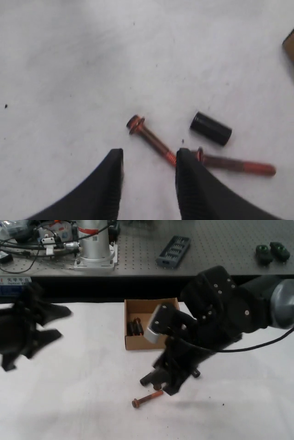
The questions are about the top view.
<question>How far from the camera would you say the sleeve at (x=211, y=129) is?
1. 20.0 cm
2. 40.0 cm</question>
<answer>1</answer>
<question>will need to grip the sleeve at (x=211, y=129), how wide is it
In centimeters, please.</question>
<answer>1.8 cm</answer>
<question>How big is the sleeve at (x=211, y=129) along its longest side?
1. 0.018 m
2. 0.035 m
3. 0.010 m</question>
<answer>2</answer>
